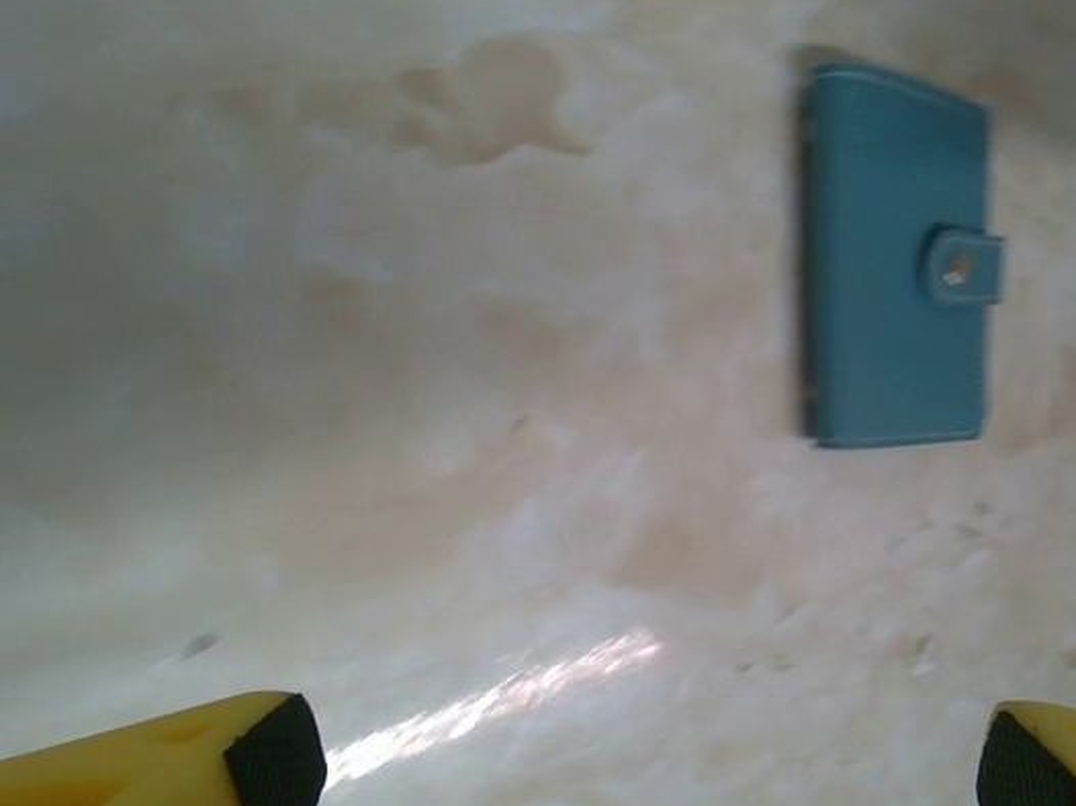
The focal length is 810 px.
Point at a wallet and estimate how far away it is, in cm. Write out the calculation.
Location: (899, 283)
Opposite edges: (901, 74), (901, 444)
Apparent size = 444 - 74 = 370 px
Real size ~ 10.5 cm
Distance = focal length * real size / apparent size = 810 * 10.5 / 370 = 23.0 cm
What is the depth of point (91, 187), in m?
0.139
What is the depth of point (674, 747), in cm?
21.2
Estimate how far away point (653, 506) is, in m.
0.206
